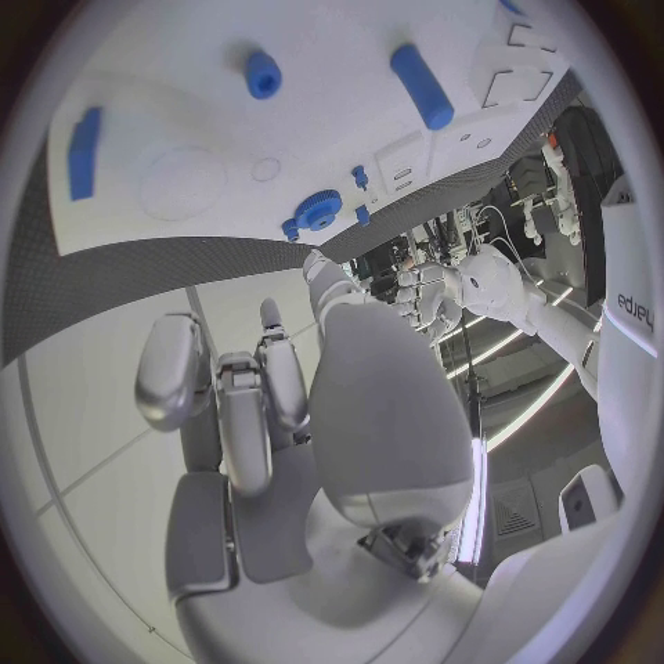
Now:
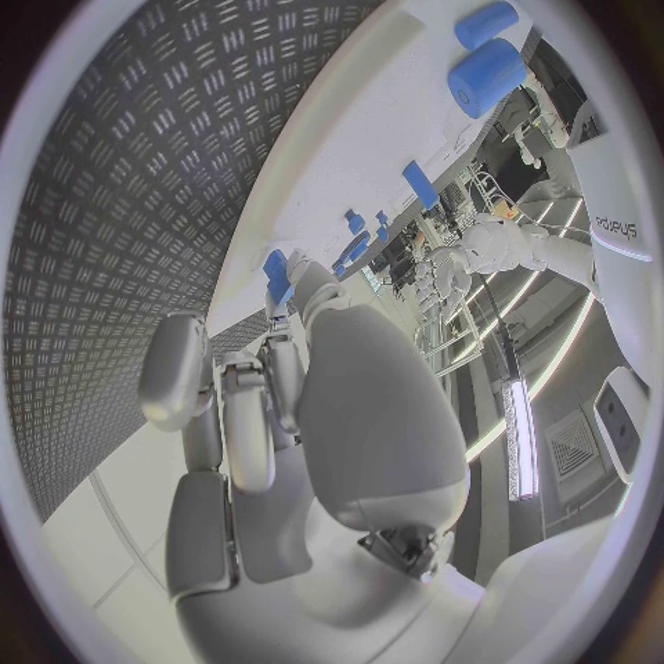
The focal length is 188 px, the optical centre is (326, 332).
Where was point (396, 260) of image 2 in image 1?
[379, 275]
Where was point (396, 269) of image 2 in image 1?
[377, 283]
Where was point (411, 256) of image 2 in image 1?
[395, 276]
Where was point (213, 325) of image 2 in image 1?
[75, 229]
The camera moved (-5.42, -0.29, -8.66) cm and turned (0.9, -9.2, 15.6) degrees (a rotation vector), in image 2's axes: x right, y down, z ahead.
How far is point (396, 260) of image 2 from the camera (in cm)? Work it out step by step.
Match in image 1: (379, 275)
Lens distortion: too large to triangulate
Depth by eye ≈ 201.0 cm
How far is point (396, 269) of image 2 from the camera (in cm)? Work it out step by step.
Match in image 1: (377, 283)
Lens distortion: too large to triangulate
Depth by eye ≈ 210.4 cm
